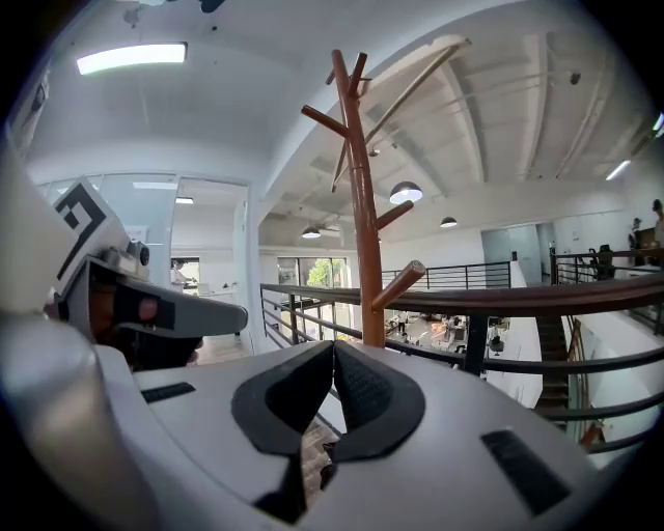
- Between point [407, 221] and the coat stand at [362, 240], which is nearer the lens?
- The coat stand at [362, 240] sits closer.
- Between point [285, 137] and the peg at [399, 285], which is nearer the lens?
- The peg at [399, 285] sits closer.
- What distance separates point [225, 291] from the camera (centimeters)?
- Approximately 318.7cm.
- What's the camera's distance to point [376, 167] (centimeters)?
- Maybe 330.7cm.
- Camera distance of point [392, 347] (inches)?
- Its depth is about 24.2in.
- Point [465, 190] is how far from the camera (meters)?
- 3.934m.
